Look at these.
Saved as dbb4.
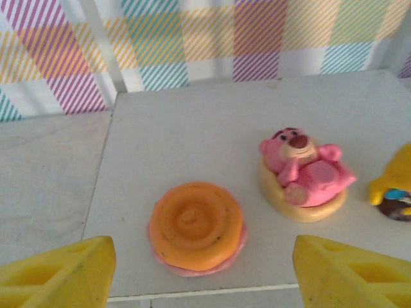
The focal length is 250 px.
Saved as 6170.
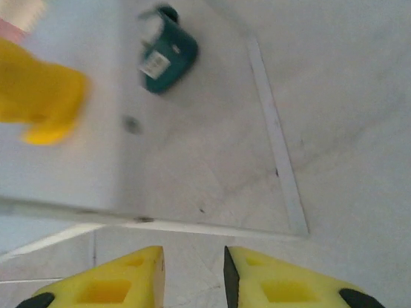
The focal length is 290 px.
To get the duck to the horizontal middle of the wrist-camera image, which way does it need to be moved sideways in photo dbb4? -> left
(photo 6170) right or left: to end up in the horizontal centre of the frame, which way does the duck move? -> right
